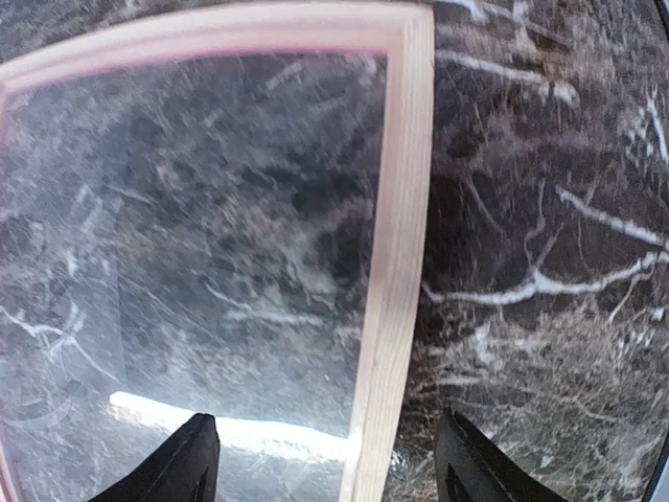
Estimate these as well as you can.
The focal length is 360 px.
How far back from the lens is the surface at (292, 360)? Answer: Looking through the camera, the surface at (292, 360) is about 0.168m away.
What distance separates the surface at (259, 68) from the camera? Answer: The estimated depth of the surface at (259, 68) from the camera is 0.169m.
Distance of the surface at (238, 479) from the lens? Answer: The depth of the surface at (238, 479) is 0.172m.
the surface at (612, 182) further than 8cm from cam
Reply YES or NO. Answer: YES
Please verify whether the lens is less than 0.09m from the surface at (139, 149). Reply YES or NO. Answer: NO
